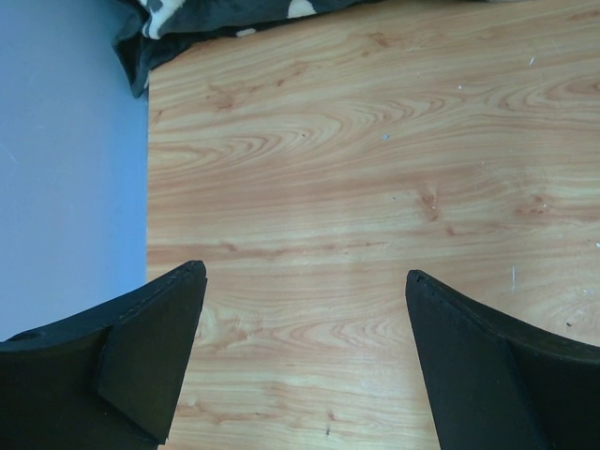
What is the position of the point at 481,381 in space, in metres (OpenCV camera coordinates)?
(0.041, 0.036, 0.084)

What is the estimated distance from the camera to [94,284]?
0.403 meters

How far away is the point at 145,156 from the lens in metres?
0.473

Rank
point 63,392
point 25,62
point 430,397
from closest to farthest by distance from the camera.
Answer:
point 63,392
point 430,397
point 25,62

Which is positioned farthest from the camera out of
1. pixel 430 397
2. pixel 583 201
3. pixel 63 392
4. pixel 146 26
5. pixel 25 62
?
pixel 146 26

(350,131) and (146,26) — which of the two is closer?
(350,131)

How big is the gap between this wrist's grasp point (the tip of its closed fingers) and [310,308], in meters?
0.228

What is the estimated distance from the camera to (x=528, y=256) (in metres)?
0.316

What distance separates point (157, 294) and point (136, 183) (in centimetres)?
41.7

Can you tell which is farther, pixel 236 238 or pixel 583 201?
pixel 236 238

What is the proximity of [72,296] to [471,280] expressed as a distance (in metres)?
0.395

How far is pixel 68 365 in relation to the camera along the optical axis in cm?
6.6

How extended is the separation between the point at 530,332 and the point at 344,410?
0.990ft

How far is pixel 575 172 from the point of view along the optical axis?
0.312 metres

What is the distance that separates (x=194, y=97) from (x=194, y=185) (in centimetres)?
11.0

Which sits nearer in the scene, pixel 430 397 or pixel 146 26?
pixel 430 397

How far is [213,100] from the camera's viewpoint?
432 mm

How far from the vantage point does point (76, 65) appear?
41.1 cm

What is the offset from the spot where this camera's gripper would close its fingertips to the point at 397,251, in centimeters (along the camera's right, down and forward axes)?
(8.9, 0.4, 20.0)

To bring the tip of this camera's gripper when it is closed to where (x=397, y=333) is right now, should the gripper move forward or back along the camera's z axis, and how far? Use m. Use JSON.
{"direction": "forward", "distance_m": 0.191}

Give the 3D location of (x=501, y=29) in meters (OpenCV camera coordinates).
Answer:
(0.186, -0.189, 0.344)

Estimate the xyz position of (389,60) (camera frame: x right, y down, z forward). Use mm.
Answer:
(86, -172, 373)

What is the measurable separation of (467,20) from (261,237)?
300mm

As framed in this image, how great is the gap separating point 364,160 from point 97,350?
12.82 inches

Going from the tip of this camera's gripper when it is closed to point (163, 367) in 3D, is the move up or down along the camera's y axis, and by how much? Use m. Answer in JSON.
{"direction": "down", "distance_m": 0.023}

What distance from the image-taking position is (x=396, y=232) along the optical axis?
352mm

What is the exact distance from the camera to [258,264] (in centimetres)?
39.1
